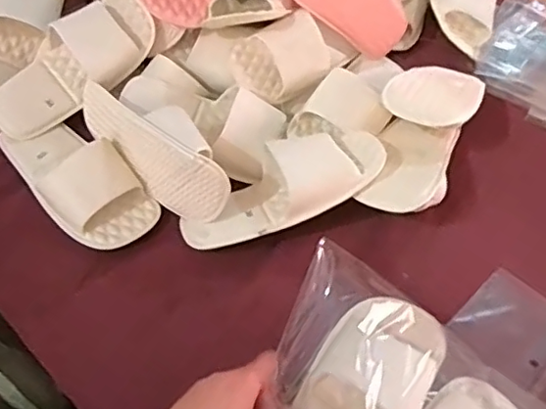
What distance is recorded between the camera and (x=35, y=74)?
2.296 feet

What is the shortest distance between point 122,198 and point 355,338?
292 millimetres

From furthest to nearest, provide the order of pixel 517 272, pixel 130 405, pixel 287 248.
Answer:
pixel 517 272 > pixel 287 248 > pixel 130 405

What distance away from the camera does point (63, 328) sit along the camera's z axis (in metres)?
0.579

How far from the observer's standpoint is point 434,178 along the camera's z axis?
2.140 ft

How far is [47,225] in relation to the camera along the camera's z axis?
611mm

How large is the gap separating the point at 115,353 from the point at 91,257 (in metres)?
0.108

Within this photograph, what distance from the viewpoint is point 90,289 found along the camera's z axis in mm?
598

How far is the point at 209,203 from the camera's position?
0.613m

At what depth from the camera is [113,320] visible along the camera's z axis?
58.7 cm

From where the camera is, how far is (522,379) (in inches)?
24.27

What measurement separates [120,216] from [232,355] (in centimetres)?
19.8

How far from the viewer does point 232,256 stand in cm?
62.0

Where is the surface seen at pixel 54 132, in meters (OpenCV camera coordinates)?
(-0.277, -0.091, 0.693)

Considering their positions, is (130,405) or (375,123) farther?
(375,123)

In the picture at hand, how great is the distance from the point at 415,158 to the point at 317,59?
175mm

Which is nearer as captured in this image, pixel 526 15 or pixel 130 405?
pixel 130 405

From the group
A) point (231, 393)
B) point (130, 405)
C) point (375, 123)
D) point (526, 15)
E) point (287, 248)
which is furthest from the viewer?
point (526, 15)

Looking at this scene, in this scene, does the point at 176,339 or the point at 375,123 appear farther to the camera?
the point at 375,123

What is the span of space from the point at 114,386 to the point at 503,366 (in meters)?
0.395

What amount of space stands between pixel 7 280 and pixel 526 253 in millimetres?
584

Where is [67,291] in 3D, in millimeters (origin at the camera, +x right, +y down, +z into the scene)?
(-222, 94, 593)

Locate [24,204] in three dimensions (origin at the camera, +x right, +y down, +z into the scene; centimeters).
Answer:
(-28.5, 0.1, 62.3)
